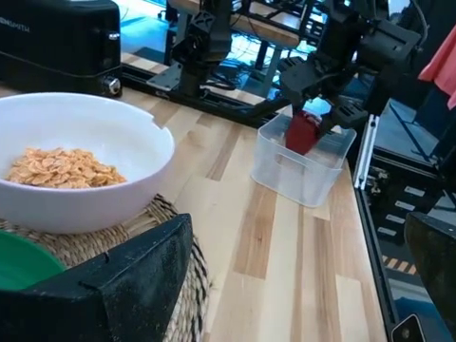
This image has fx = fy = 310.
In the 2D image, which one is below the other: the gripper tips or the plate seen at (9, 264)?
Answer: the plate seen at (9, 264)
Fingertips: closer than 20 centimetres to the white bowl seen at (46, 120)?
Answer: no
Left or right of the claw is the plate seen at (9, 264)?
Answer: left
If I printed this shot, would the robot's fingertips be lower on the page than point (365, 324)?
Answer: no
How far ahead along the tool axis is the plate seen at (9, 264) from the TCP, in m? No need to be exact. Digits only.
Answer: 0.11
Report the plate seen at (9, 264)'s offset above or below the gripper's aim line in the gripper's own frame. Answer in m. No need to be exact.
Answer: 0.10 down
